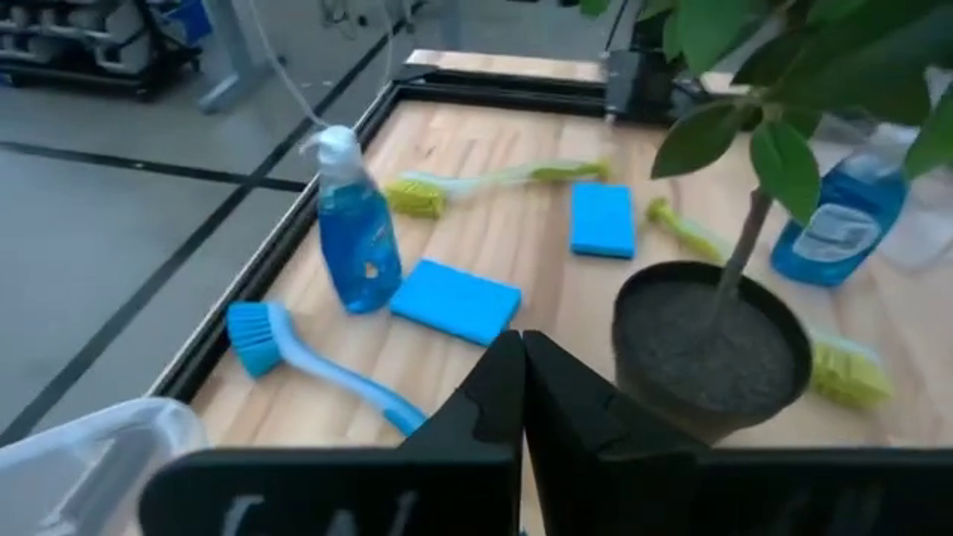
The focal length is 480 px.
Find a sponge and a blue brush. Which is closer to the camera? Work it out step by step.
Sponge: at (454, 300), depth: about 43.3 cm
Blue brush: at (320, 365), depth: about 38.1 cm
Compare the depths: 38.1 < 43.3
Answer: blue brush
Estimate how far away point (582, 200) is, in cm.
52.8
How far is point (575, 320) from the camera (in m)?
0.433
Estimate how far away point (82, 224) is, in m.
1.859
